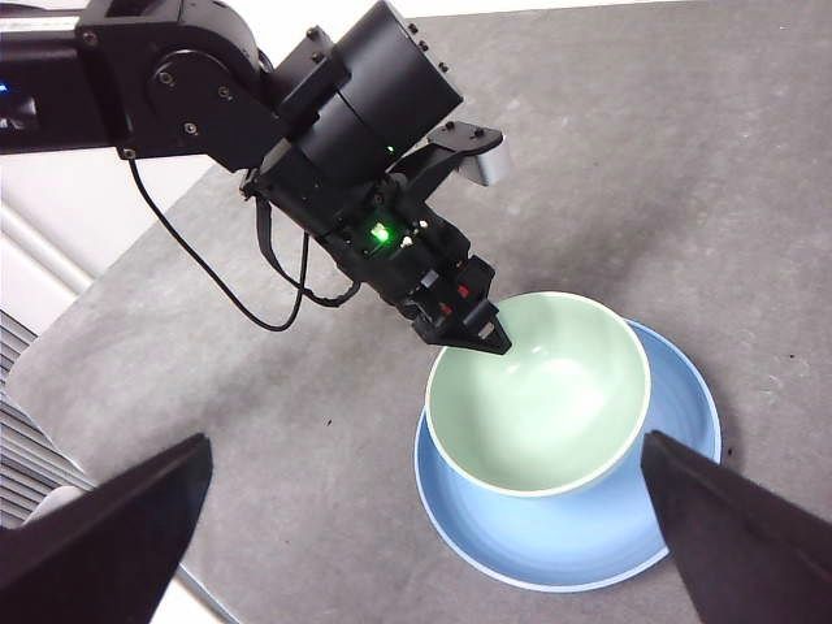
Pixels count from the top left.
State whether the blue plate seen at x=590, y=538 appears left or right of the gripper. That's right.
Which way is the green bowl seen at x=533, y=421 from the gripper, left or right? It's right for the green bowl seen at x=533, y=421.
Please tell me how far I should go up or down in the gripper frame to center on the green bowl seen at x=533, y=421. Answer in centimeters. The gripper should go 13.9 cm down.
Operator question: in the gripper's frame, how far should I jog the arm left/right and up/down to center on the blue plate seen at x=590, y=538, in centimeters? Go 10.0 cm right and 18.7 cm down.
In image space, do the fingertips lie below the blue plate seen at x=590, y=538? No.
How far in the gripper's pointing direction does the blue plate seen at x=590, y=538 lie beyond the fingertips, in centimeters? I'd say 17.9 cm.
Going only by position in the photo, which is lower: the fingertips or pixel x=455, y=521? Pixel x=455, y=521 is lower in the photo.
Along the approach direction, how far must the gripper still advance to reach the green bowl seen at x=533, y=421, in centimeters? Looks like 23.4 cm.
